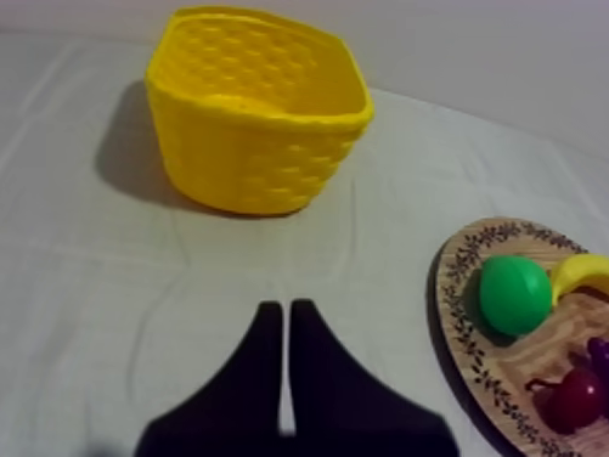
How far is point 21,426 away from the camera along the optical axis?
8.93 inches

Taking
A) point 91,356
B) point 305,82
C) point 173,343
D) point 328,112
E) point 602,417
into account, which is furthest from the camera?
point 305,82

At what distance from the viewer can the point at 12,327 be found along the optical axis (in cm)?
27.4

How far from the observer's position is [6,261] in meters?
0.311

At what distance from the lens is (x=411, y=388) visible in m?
0.329

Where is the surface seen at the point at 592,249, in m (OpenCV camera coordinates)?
(0.392, 0.028, 0.551)

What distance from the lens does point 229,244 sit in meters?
0.390

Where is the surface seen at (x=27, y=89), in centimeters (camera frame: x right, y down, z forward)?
(-33.7, -17.3, 48.5)

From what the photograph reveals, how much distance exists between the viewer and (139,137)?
18.41 inches

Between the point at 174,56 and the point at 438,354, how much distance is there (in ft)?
1.261

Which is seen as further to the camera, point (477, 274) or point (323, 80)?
point (323, 80)

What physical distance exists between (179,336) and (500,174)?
502mm

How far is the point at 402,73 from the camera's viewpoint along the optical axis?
2.253 ft

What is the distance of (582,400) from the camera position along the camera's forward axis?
0.305 m

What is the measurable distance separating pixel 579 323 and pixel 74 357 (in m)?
0.472

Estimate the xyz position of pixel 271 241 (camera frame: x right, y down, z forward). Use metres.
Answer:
(-0.028, 0.011, 0.408)

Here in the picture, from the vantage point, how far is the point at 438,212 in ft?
1.675

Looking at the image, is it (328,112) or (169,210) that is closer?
(169,210)

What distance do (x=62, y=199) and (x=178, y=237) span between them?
11.3 cm

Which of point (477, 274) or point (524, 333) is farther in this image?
point (477, 274)

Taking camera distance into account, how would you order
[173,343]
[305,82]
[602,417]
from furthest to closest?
[305,82] → [602,417] → [173,343]

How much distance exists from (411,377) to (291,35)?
15.16 inches

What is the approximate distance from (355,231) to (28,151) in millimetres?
337
